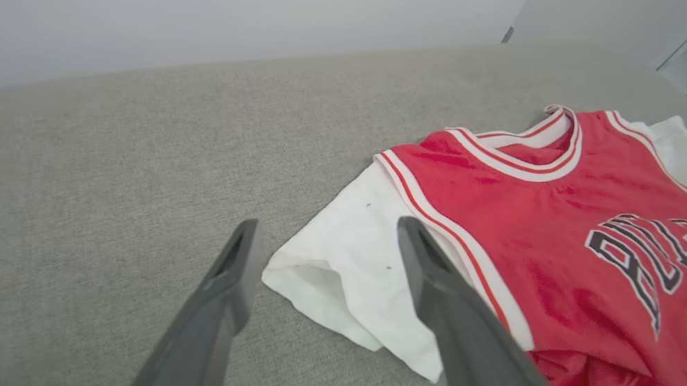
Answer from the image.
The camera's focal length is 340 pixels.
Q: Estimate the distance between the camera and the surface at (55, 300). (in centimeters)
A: 18.7 cm
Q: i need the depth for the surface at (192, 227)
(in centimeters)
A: 22.6 cm
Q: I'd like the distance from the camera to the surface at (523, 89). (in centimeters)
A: 42.1 cm
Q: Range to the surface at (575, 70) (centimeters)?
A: 49.7 cm
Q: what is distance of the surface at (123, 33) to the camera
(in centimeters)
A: 39.7 cm
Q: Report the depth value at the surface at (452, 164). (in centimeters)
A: 29.2 cm
